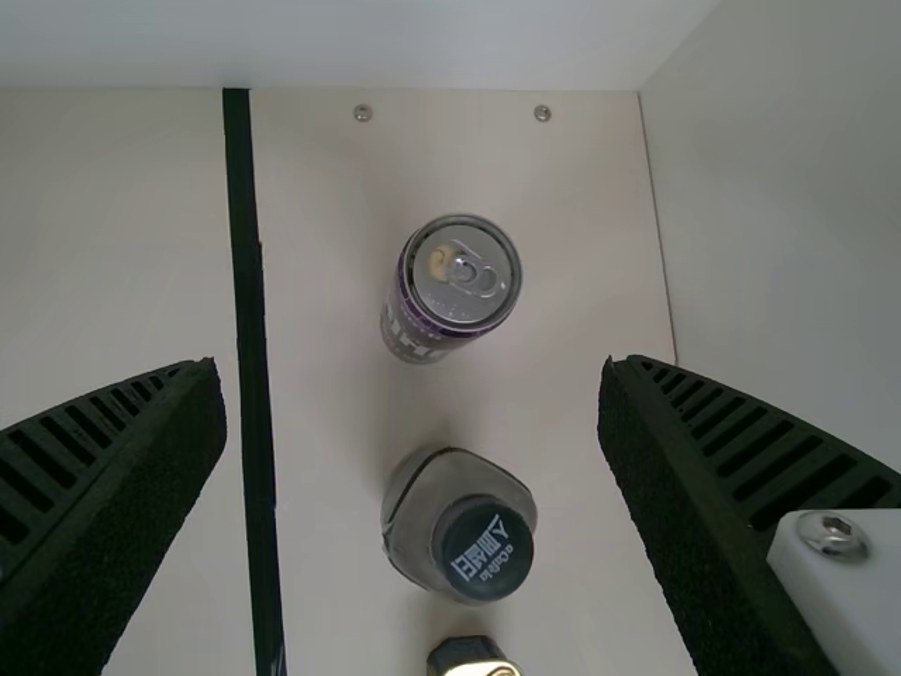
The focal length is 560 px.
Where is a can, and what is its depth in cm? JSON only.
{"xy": [458, 275], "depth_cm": 24.6}
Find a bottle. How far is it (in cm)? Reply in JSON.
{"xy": [458, 514], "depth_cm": 22.1}
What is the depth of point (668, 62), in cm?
40.9
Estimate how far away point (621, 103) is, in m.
0.446
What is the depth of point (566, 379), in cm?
40.7
